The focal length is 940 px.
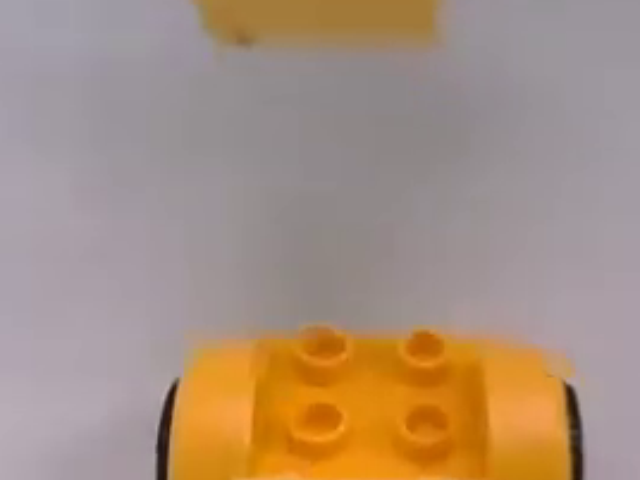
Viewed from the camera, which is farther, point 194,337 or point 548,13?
point 548,13

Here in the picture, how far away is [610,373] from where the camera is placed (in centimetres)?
17.8

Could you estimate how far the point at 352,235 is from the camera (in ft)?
0.713

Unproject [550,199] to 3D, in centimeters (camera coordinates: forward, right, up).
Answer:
(22.7, 5.7, 1.0)

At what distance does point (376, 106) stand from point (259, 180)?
0.159ft

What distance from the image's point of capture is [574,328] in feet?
0.620

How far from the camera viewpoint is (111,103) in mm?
272

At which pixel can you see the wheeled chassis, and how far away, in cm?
(536, 447), 12.4 cm

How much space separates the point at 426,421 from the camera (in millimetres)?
136

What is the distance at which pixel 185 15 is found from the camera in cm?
32.2

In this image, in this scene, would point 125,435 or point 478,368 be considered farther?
point 125,435

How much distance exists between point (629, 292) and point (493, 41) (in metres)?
0.128

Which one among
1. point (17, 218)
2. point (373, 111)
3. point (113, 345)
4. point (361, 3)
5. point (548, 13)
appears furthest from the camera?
point (548, 13)

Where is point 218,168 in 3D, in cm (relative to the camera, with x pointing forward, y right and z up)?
(24.3, -2.5, 1.8)

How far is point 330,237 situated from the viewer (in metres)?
0.217

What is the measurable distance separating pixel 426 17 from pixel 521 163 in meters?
0.125

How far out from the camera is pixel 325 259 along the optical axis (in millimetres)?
210

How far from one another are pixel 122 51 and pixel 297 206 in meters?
0.103
